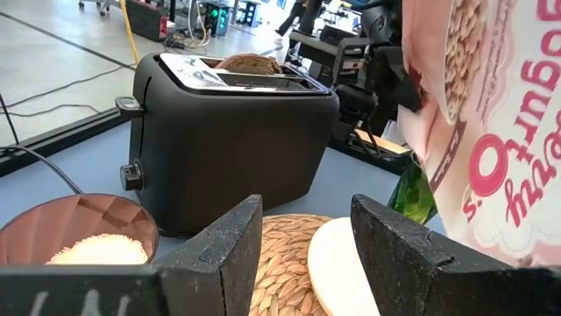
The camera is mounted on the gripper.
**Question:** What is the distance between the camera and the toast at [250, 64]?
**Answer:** 34.9cm

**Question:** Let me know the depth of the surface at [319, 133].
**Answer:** 37.3cm

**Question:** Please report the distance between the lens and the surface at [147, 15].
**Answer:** 325.8cm

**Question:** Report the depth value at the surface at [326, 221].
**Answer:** 41.5cm

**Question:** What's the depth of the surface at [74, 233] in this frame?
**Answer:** 21.0cm

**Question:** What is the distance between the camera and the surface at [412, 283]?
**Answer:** 6.6cm

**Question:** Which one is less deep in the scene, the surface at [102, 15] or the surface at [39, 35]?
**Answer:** The surface at [39, 35]

